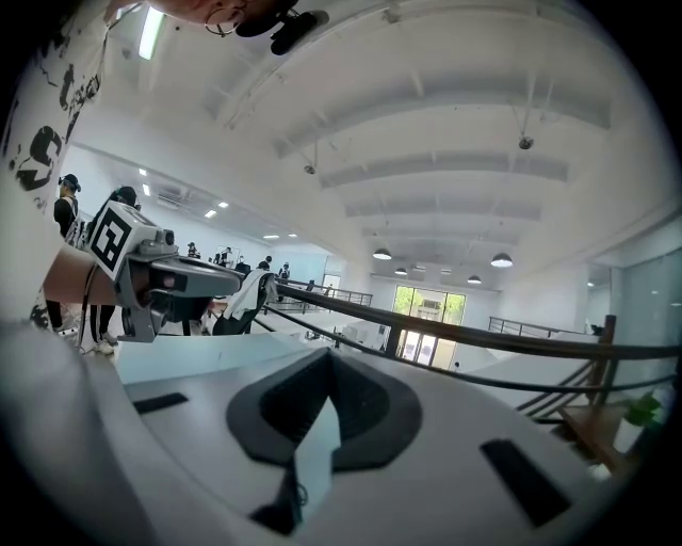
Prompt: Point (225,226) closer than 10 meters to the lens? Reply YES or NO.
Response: YES

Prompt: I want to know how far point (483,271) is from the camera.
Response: 4.64 meters

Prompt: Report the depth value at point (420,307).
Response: 5.44 meters

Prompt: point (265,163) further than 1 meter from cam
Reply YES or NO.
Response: YES

